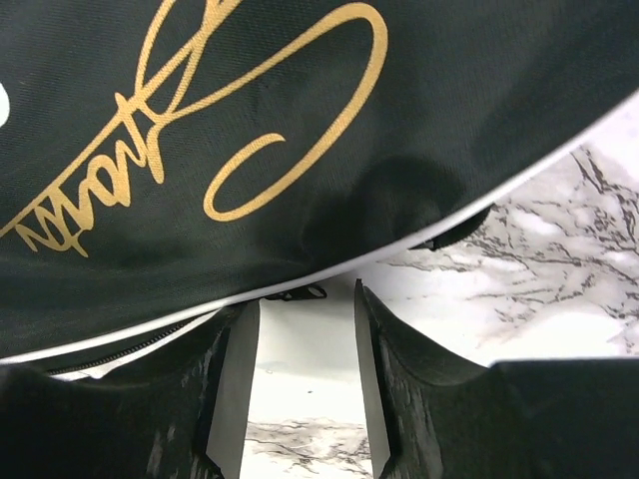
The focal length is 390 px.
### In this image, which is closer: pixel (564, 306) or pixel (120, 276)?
Pixel (120, 276)

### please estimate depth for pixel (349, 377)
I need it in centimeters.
17.3cm

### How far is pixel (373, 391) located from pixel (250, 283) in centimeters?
4.9cm

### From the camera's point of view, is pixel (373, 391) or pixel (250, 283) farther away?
Pixel (250, 283)

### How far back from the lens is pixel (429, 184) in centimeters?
10.9cm

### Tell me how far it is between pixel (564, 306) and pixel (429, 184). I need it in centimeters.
8.6cm

